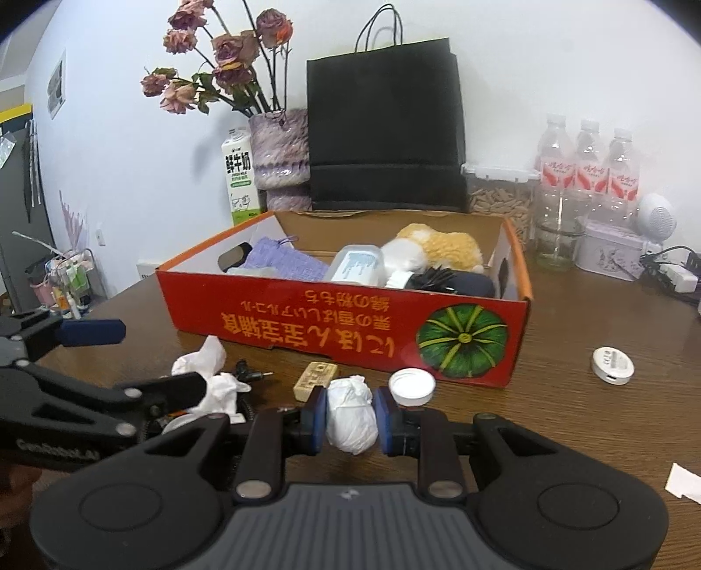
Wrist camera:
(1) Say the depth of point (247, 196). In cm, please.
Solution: approximately 63.3 centimeters
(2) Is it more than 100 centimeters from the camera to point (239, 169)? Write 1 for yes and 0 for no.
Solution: 0
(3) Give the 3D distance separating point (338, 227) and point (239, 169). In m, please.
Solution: approximately 0.327 meters
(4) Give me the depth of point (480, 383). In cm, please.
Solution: approximately 21.4 centimeters
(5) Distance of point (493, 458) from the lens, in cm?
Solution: approximately 6.8 centimeters
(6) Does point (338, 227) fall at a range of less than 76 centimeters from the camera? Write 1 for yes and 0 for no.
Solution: 1
